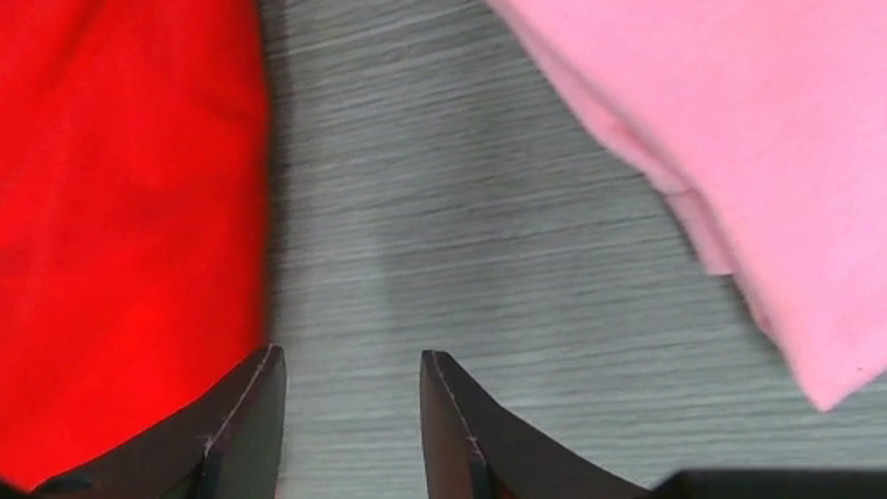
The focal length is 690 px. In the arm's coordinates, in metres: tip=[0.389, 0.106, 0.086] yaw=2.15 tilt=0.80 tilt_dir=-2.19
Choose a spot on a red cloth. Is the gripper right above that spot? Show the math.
Red cloth: pixel (34, 88)
Where the gripper would land: (430, 307)
Gap right in the image ≈ -0.138 m
Gap up in the image ≈ 0.070 m
Image right, in the arm's axes = (cos(yaw), sin(yaw)) = (cos(2.15), sin(2.15)) = (-0.547, 0.837)
Image up, in the arm's axes = (-sin(yaw), cos(yaw)) = (-0.837, -0.547)
Move = gap right × image right + gap up × image up = -0.138 × (-0.547, 0.837) + 0.070 × (-0.837, -0.547) = (0.017, -0.154) m
Goal = tip + move = (0.389, 0.106) + (0.017, -0.154) = (0.406, -0.048) m
Distance to move = √(0.017² + (-0.154)²) = 0.155 m
Lined up (within 0.02 m)? 0.155 ≥ 0.02, so no
